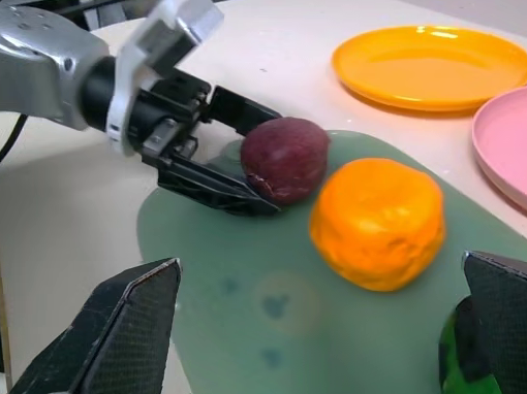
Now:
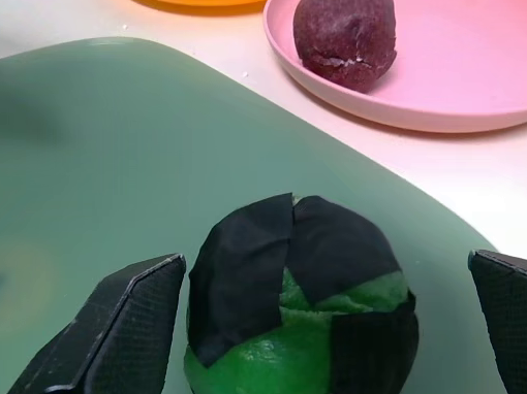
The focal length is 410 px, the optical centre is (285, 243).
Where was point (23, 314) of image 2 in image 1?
[299, 326]
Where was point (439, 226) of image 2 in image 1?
out of view
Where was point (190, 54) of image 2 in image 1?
[402, 149]
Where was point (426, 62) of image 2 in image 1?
out of view
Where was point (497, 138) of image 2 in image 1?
out of view
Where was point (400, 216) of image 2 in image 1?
out of view
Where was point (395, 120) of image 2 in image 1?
out of view
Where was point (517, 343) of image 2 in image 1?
on the gripper
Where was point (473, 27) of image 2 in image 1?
out of view
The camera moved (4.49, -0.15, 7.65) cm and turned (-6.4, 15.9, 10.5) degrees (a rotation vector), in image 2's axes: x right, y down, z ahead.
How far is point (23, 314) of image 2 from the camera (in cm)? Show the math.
Match in image 1: (299, 326)
Lens distortion: small
Without the rotation = (299, 326) rotated by (6.4, -15.9, -10.5) degrees = (196, 287)
Shift in x = 196 − 23 = 173 px
Pixels from centre = 196 − 285 = -89 px
Depth = (focal length × move right − pixels from centre × move ahead) / shift = (410 × 4.49 − (-89) × 7.65) / 173 = (1840.9 − (-680.85)) / 173 = 2521.75 / 173 = 14.6 cm
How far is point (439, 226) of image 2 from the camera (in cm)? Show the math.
Match in image 1: out of view, so can't triangulate
Estimated depth ≈ 17.0 cm
